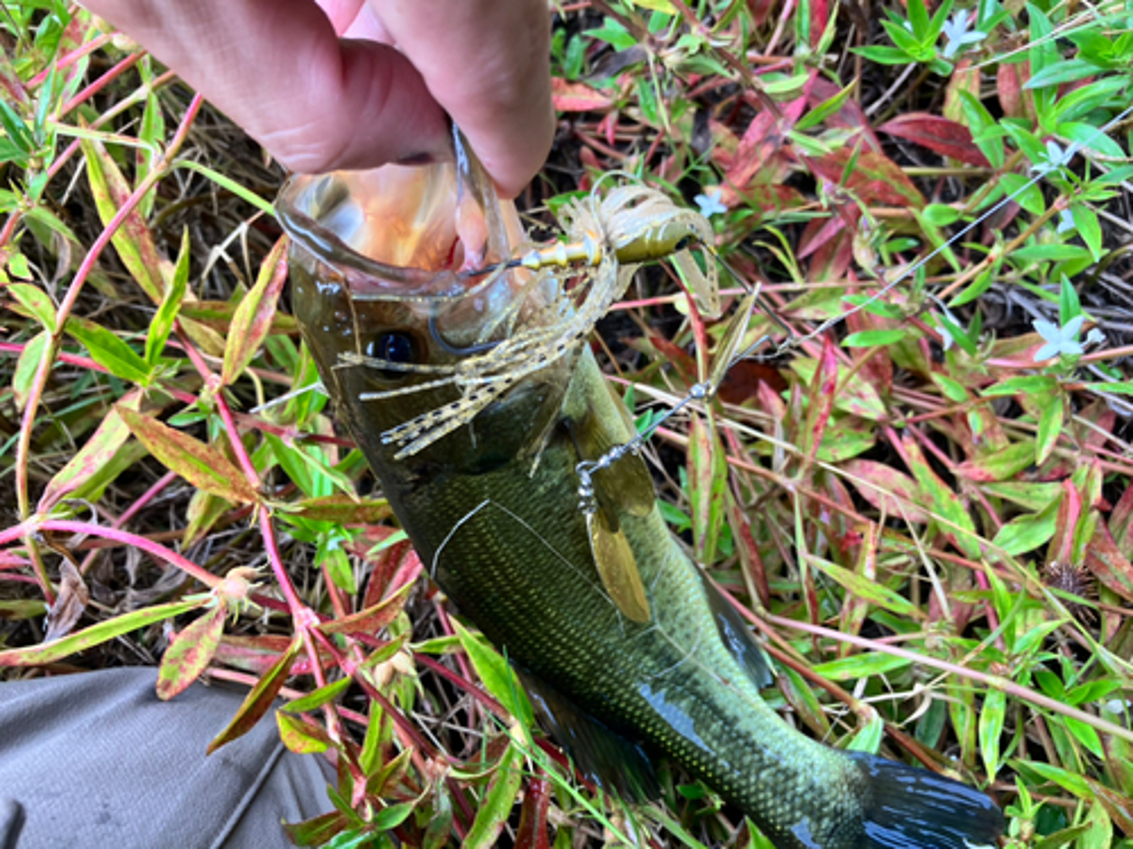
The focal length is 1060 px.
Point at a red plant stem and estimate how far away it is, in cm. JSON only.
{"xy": [62, 322], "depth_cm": 29.7}
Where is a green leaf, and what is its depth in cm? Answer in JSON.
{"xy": [705, 487], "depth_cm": 35.9}
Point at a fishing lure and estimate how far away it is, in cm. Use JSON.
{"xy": [576, 311], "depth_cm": 25.8}
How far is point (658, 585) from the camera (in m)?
0.328
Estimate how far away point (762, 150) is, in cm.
40.0
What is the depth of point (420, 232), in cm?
24.6
